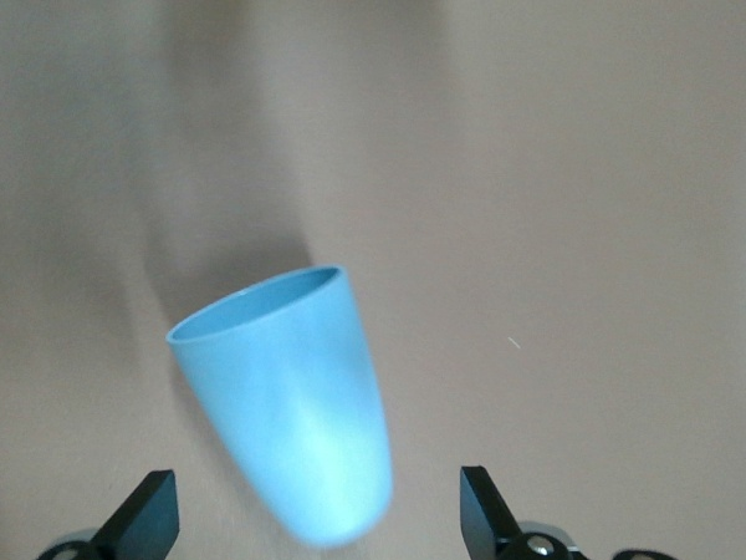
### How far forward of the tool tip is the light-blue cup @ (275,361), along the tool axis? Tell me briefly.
It's 1.1 cm.

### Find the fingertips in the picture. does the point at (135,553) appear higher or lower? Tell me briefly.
The point at (135,553) is lower in the picture.

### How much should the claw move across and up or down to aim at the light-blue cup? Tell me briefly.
Go 1.6 cm left and 3.7 cm up.

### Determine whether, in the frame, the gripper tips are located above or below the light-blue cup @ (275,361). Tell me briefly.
In the frame, the gripper tips are below the light-blue cup @ (275,361).

